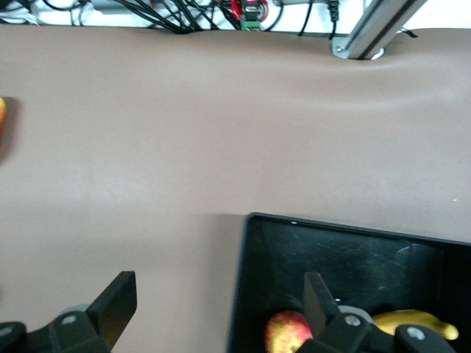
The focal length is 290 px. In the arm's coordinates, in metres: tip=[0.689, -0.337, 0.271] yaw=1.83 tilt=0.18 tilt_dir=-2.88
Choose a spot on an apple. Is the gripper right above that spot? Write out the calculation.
Apple: pixel (287, 329)
Where the gripper would land: (231, 237)
Offset right in the picture ~ 0.071 m
Offset up in the picture ~ -0.112 m
Picture right, in the arm's axes = (cos(yaw), sin(yaw)) = (cos(1.83), sin(1.83)) = (-0.256, 0.967)
Picture up, in the arm's axes = (-sin(yaw), cos(yaw)) = (-0.967, -0.256)
Move = offset right * picture right + offset up * picture up = 0.071 * (-0.256, 0.967) + (-0.112) * (-0.967, -0.256) = (0.090, 0.097) m
Goal = tip + move = (0.689, -0.337) + (0.090, 0.097) = (0.779, -0.240) m
Distance to move = sqrt(0.090**2 + 0.097**2) = 0.132 m
Lined up (within 0.02 m)? 0.132 >= 0.02, so no
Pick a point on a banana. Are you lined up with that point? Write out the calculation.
Banana: pixel (388, 321)
Where the gripper would land: (231, 237)
Offset right in the picture ~ 0.221 m
Offset up in the picture ~ -0.121 m
Picture right, in the arm's axes = (cos(yaw), sin(yaw)) = (cos(1.83), sin(1.83)) = (-0.256, 0.967)
Picture up, in the arm's axes = (-sin(yaw), cos(yaw)) = (-0.967, -0.256)
Move = offset right * picture right + offset up * picture up = 0.221 * (-0.256, 0.967) + (-0.121) * (-0.967, -0.256) = (0.060, 0.245) m
Goal = tip + move = (0.689, -0.337) + (0.060, 0.245) = (0.749, -0.092) m
Distance to move = sqrt(0.060**2 + 0.245**2) = 0.252 m
Lined up (within 0.02 m)? 0.252 >= 0.02, so no
